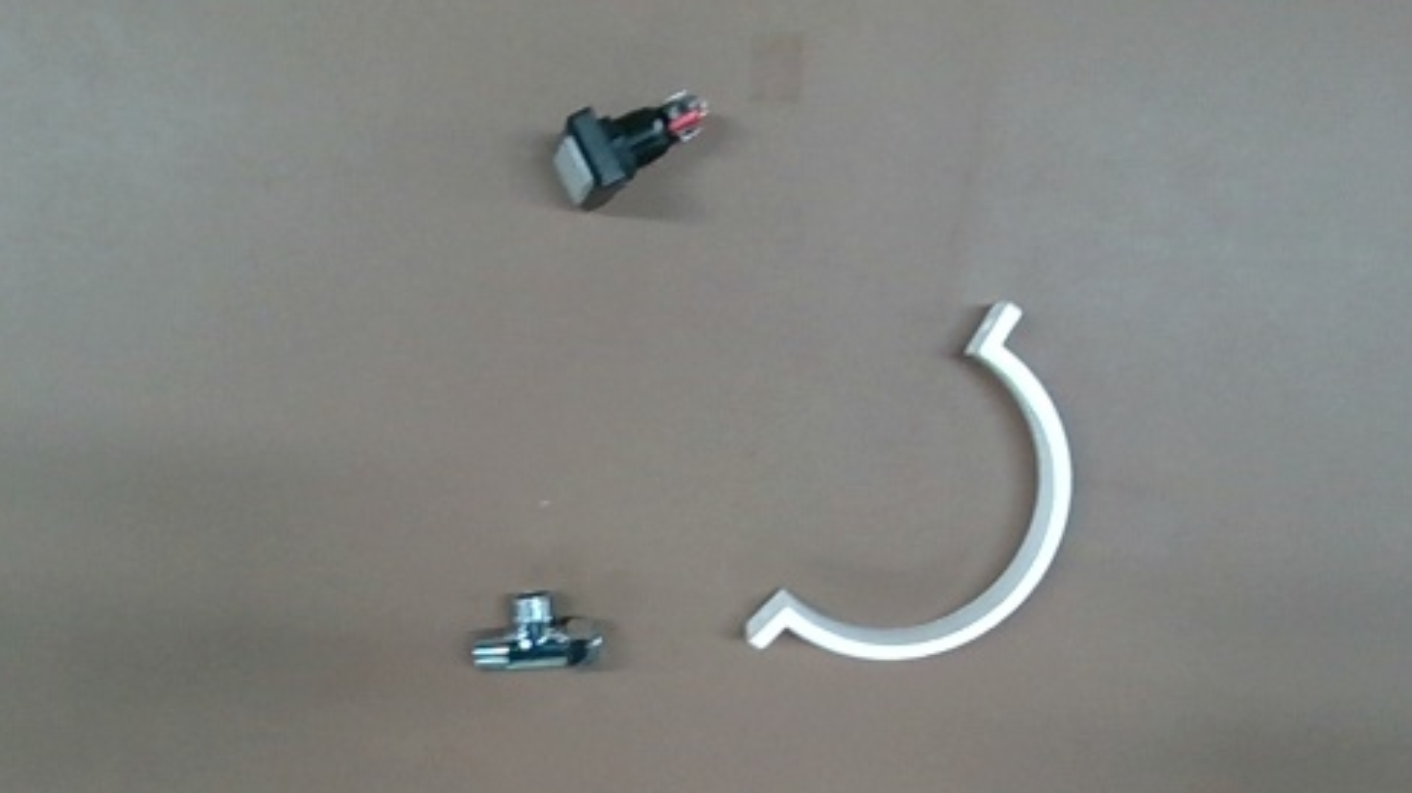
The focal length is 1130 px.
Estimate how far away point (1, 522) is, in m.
0.531
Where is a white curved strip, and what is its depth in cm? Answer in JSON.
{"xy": [785, 612], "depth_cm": 52.9}
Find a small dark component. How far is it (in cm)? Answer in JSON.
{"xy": [597, 160], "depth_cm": 46.0}
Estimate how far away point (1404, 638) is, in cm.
54.9
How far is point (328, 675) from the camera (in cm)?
54.7
